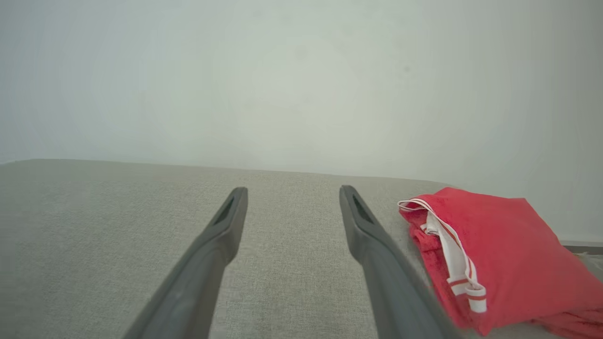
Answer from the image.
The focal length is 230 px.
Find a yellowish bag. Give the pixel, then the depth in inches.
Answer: The camera can't see the yellowish bag from here.
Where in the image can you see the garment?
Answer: 494,254
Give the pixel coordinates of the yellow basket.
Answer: I can't answer that: there isn't a yellow basket in the photo.
